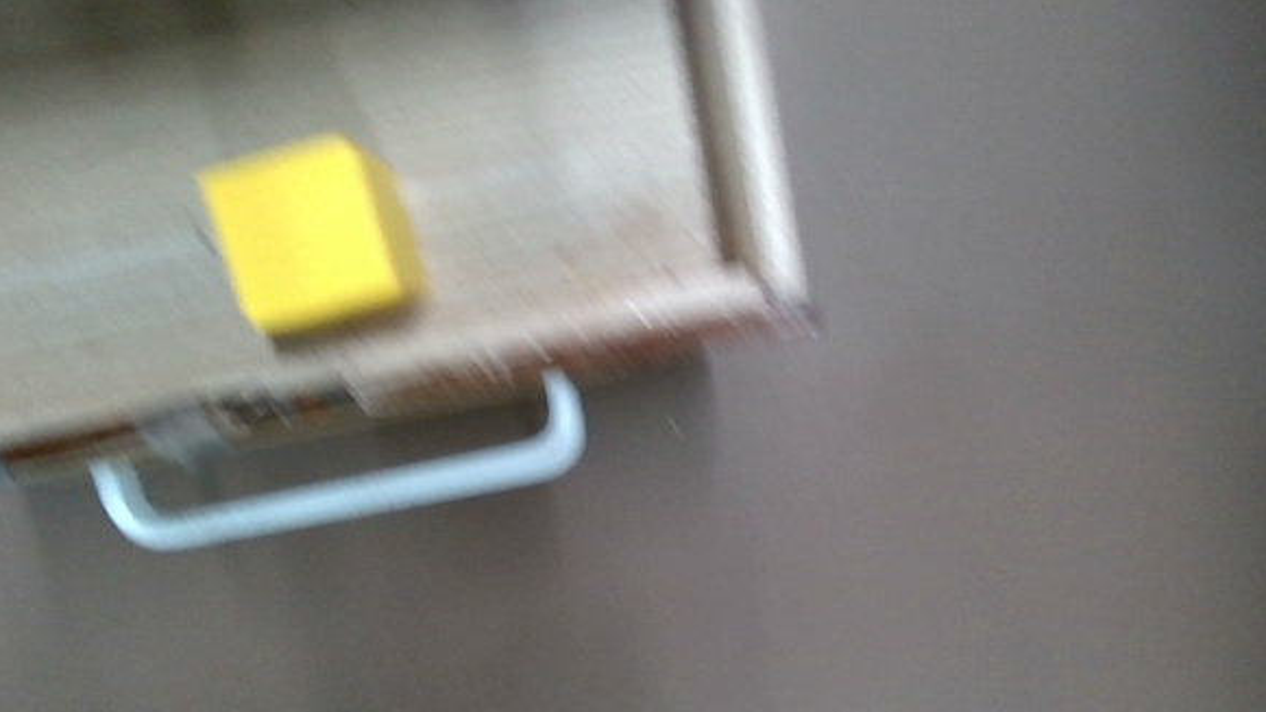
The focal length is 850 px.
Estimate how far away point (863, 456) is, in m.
0.44
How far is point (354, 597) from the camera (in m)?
0.44
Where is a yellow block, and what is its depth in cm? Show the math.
Position in the image: (312, 225)
Edge pixels: (227, 262), (401, 204)
Span in the image = sqrt((401 - 227)**2 + (262 - 204)**2) = 183 px
Real span ~ 5.9 cm
Distance = focal length * real span / span in the image = 850 * 5.9 / 183 = 27.4 cm
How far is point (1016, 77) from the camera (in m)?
0.43
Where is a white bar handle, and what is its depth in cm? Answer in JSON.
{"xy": [524, 464], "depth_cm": 29.2}
